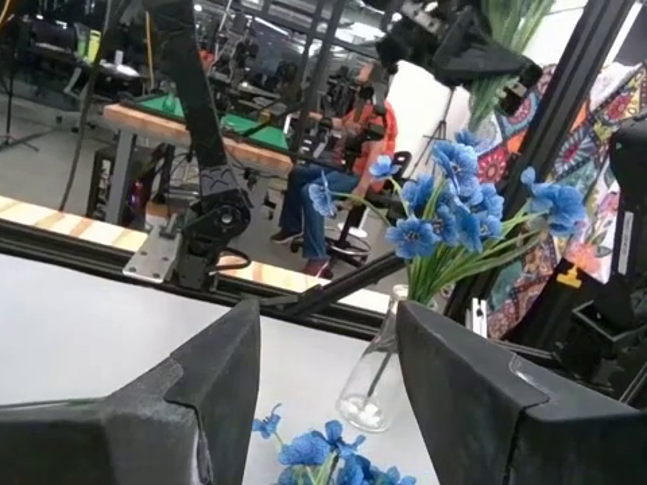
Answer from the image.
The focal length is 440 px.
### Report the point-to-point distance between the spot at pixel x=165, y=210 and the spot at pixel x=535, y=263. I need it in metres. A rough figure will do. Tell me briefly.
About 2.2 m.

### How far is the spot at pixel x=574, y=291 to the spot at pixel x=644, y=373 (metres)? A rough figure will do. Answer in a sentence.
They're about 0.5 m apart.

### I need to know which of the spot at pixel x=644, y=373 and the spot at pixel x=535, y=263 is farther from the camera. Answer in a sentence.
That's the spot at pixel x=535, y=263.

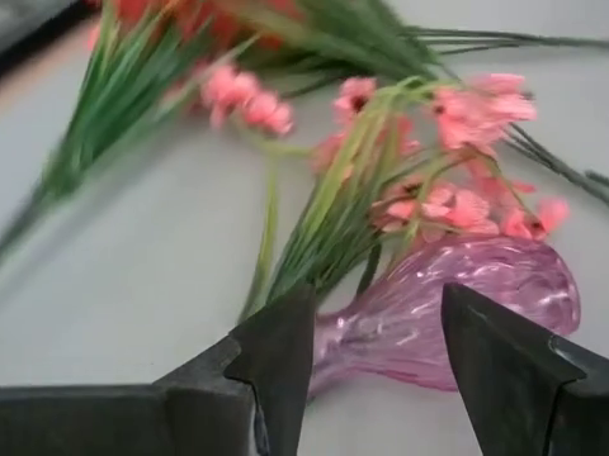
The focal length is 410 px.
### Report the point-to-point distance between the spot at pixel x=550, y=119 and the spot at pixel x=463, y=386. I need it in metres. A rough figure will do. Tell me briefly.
About 0.2 m.

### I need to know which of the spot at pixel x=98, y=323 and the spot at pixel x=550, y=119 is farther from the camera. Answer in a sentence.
That's the spot at pixel x=550, y=119.

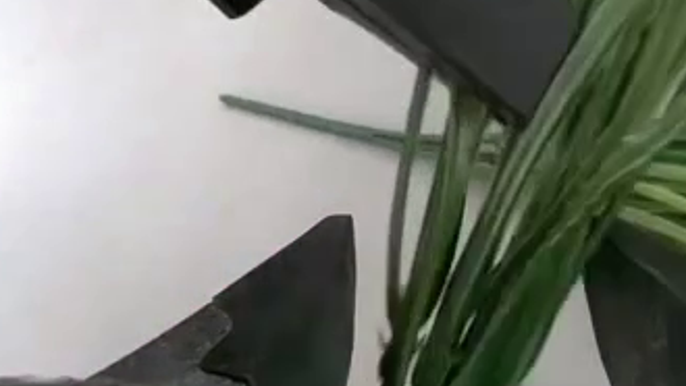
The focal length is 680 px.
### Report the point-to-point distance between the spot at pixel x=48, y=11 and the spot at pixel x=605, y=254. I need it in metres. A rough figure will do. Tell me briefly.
About 0.4 m.

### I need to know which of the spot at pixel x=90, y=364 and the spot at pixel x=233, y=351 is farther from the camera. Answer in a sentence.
That's the spot at pixel x=90, y=364.

